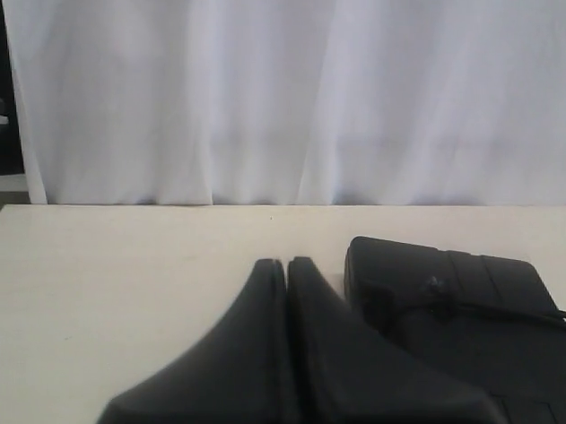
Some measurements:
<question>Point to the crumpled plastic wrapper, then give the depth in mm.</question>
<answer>There isn't a crumpled plastic wrapper in this view.</answer>
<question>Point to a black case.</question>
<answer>[465, 348]</answer>
